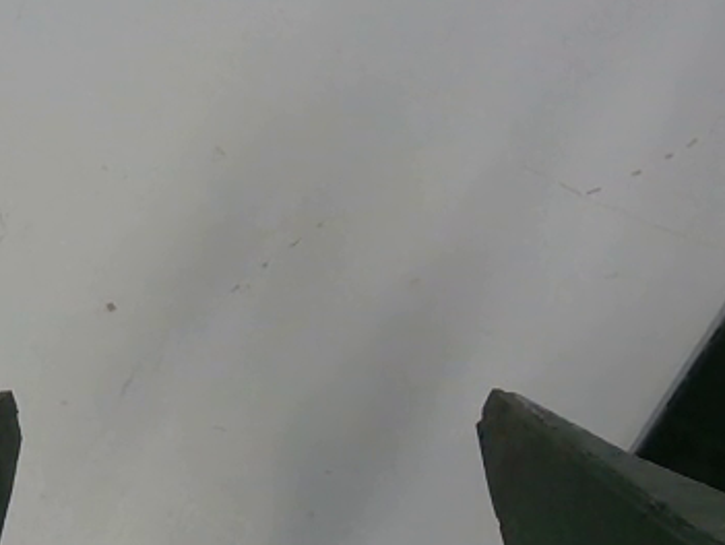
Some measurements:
Prompt: Checking: how far is the surface at (651, 486) from my camera right now? Answer in millimeters. Answer in a sentence.
Response: The photo places the surface at (651, 486) at a depth of 102 mm.

Prompt: Say the depth of the surface at (560, 112). Answer in millimeters. Answer in a sentence.
Response: The distance from the camera to the surface at (560, 112) is 364 mm.

Prompt: Find the depth of the surface at (141, 95). Answer in millimeters. Answer in a sentence.
Response: From where the picture was taken, the surface at (141, 95) is about 375 mm away.

Prompt: Along the viewing direction, how far away is the surface at (34, 296)? Answer in millimeters. Answer in a sentence.
Response: The surface at (34, 296) has a depth from the camera of 347 mm.

Prompt: Report the depth value at the surface at (496, 323). Answer in millimeters. Tell me briefly.
Response: The surface at (496, 323) is at a depth of 337 mm.

Prompt: So how far away from us is the surface at (529, 110) in this picture? Answer in millimeters. Answer in a sentence.
Response: The photo places the surface at (529, 110) at a depth of 365 mm.

Prompt: Where along the depth axis is the surface at (106, 199), counting from the camera? Answer in millimeters. Answer in a sentence.
Response: The distance between the lens and the surface at (106, 199) is 360 mm.

